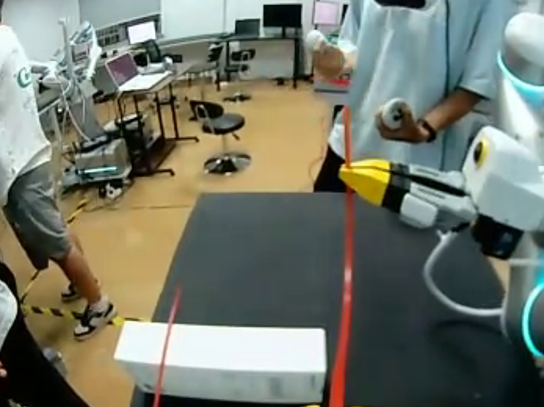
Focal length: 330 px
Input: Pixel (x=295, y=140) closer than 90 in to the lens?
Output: No.
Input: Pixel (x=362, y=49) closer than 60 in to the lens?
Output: Yes.
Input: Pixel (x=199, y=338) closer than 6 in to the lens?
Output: No.
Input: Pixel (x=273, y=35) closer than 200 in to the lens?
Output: Yes.
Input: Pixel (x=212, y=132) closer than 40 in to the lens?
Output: No.
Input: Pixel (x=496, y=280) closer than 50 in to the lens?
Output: Yes.
